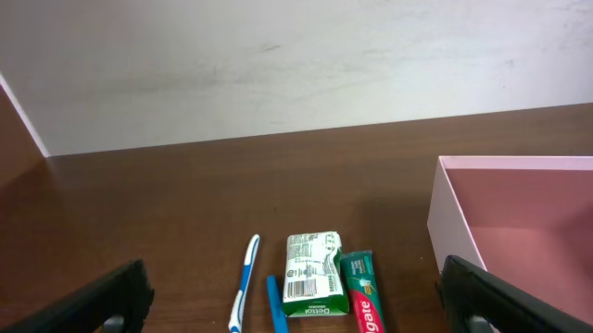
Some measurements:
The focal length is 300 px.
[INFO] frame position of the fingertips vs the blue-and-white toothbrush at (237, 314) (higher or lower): Higher
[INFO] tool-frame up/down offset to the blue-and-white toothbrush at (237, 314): Down by 159mm
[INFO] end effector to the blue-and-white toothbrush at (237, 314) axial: 108mm
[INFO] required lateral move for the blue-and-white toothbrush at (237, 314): Left
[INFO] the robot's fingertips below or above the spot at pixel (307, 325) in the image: Above
